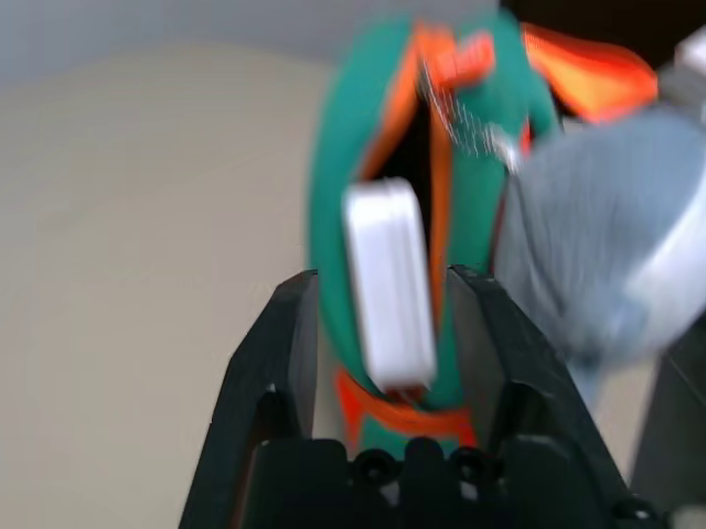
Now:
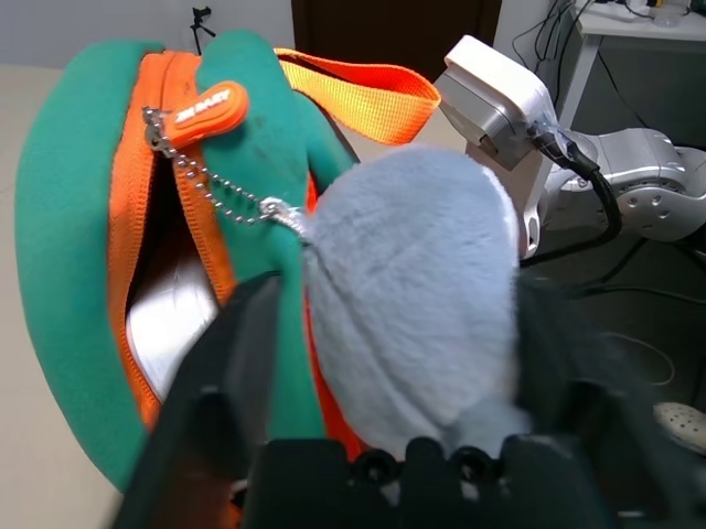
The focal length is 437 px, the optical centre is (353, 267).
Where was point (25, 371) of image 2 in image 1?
[245, 281]
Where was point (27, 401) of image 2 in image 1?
[243, 301]
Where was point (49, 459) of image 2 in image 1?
hidden
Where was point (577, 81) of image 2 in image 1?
out of view
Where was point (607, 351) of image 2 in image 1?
on the gripper
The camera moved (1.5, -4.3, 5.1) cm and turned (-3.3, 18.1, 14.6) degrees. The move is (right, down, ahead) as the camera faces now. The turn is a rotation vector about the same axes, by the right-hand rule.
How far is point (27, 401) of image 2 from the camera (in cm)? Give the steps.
Same point in image 1: (243, 301)
Lens distortion: small
Corrected for the turn = (243, 301) rotated by (3.3, -18.1, -14.6) degrees = (92, 328)
Parallax in y = 328 - 401 = -73 px
Pixels from centre = 328 - 267 = 61 px
Depth = (focal length * move down - pixels from centre * move ahead) / parallax = (437 * (-4.3) - 61 * 5.1) / (-73) = (-1879.1 - 311.1) / (-73) = -2190.2 / (-73) = 30.0 cm
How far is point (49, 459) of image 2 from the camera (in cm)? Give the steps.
Same point in image 1: hidden, so can't triangulate
Depth by eye: about 26.5 cm
